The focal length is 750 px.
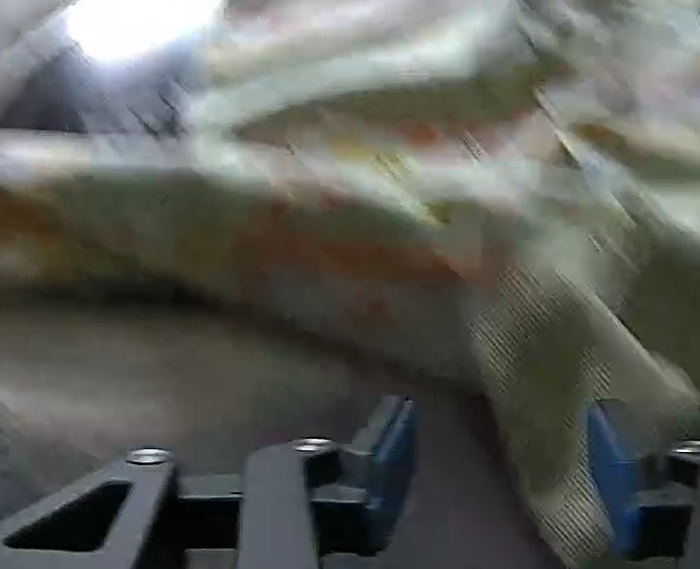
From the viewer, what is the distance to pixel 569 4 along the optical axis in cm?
32.3

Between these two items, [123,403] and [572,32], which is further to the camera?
[572,32]

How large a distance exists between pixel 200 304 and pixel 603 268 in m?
0.13

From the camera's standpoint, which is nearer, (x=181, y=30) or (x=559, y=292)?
(x=559, y=292)

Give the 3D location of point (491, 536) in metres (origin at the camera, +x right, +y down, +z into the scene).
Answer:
(0.035, 0.067, 0.188)

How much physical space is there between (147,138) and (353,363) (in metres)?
0.14

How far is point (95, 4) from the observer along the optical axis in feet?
1.24

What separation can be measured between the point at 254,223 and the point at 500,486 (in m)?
0.11

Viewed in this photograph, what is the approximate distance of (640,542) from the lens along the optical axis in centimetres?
9.2

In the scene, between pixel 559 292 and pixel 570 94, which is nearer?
pixel 559 292

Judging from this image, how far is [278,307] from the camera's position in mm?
235

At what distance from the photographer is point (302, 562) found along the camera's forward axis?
0.08 metres

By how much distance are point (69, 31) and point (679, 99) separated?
11.93 inches

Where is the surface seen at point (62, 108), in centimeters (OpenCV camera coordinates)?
(-13.4, -7.6, 31.8)

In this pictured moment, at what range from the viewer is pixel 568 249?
198 millimetres

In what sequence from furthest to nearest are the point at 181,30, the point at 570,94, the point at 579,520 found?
the point at 181,30 > the point at 570,94 > the point at 579,520

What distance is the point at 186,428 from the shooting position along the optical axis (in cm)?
21.4

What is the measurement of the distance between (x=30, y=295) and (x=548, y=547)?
18.8cm

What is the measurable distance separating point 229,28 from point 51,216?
5.88 inches

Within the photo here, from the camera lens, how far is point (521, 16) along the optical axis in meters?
0.31

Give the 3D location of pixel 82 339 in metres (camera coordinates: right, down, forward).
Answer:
(-0.089, 0.019, 0.236)

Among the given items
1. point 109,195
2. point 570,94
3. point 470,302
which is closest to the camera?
point 470,302

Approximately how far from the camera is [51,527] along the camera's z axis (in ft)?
0.28
